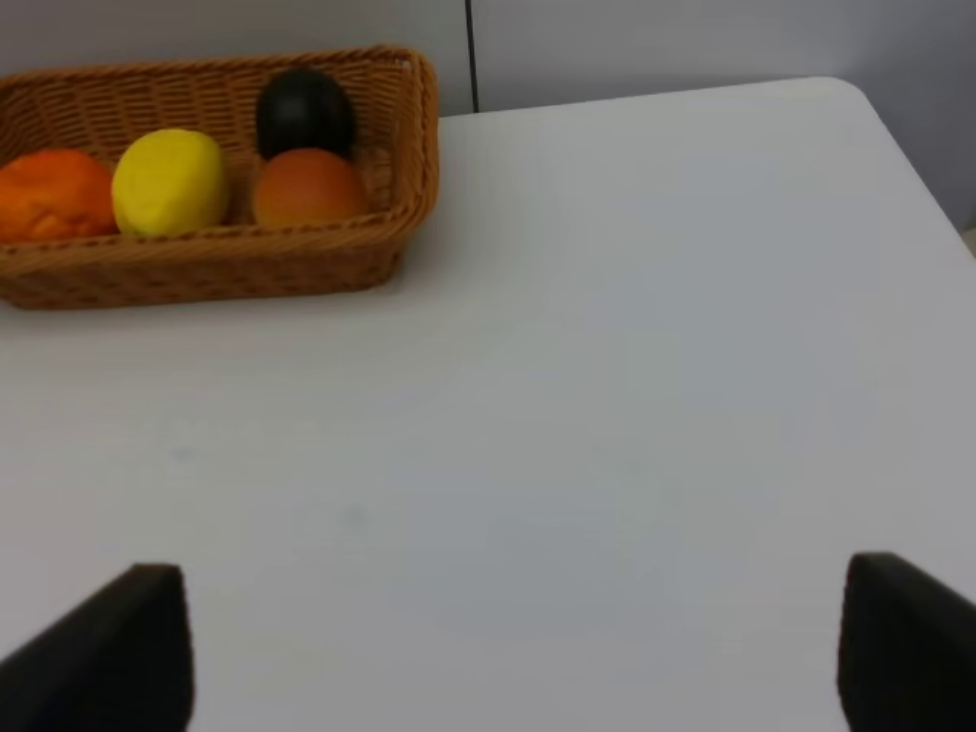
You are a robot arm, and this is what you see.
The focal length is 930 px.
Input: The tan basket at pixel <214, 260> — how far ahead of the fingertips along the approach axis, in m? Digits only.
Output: 0.376
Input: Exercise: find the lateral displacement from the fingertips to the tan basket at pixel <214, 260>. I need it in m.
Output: 0.135 left
